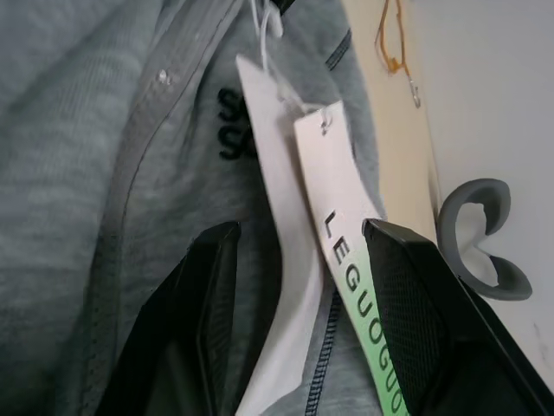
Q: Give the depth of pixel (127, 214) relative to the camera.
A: In this image, the depth of pixel (127, 214) is roughly 9.5 cm.
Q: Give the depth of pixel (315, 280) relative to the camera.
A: In this image, the depth of pixel (315, 280) is roughly 11.0 cm.
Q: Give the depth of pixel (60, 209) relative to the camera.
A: In this image, the depth of pixel (60, 209) is roughly 7.0 cm.
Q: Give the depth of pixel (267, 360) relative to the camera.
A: In this image, the depth of pixel (267, 360) is roughly 9.6 cm.
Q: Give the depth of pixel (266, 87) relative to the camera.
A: In this image, the depth of pixel (266, 87) is roughly 11.6 cm.
